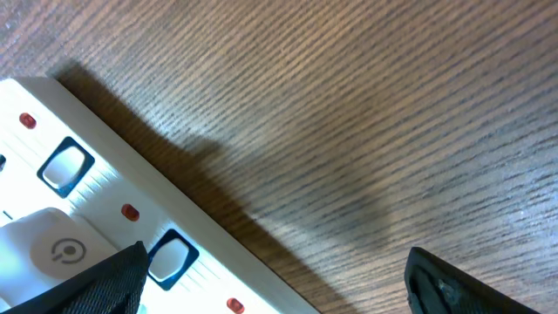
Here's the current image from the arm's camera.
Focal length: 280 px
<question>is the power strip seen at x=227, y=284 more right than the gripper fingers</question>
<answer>No.</answer>
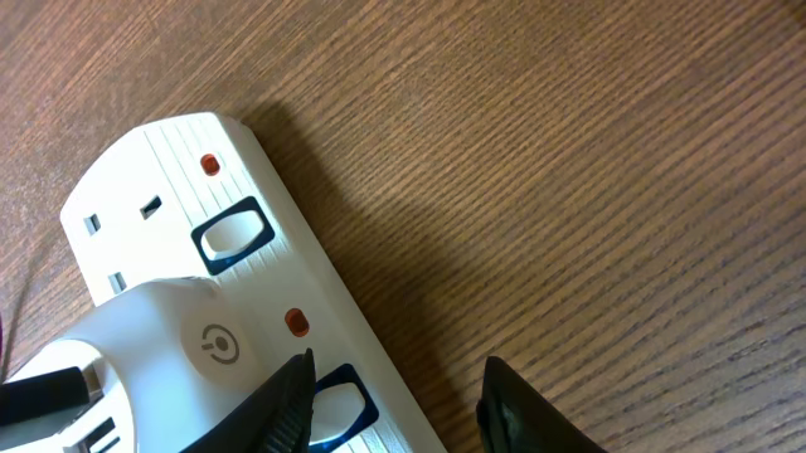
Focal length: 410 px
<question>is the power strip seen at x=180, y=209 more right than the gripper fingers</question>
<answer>No.</answer>
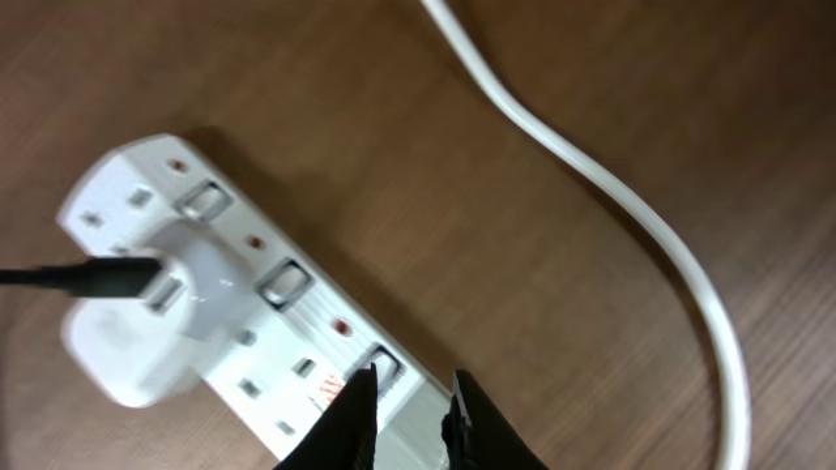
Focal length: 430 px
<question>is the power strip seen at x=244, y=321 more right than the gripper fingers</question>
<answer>No.</answer>
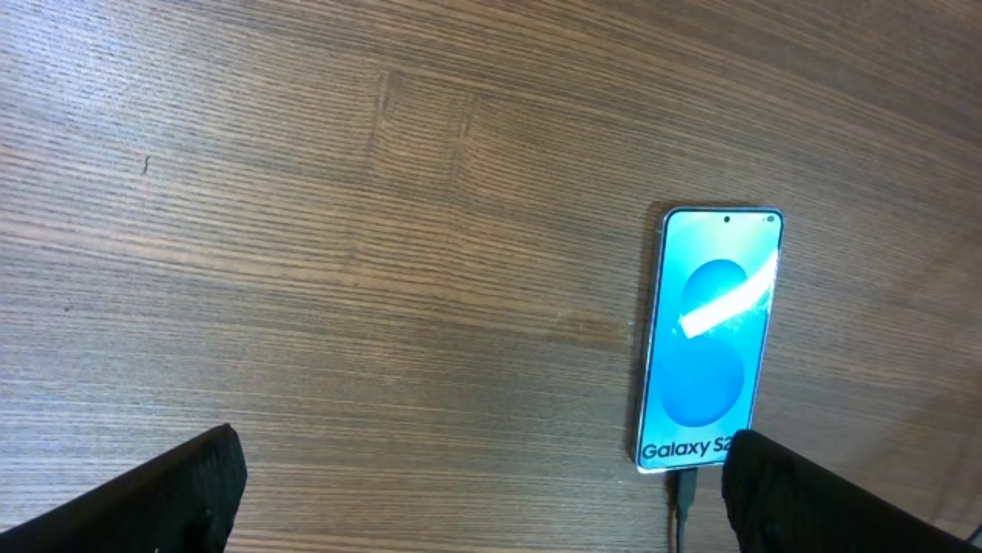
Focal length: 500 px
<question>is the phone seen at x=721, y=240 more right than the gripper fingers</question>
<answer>Yes.</answer>
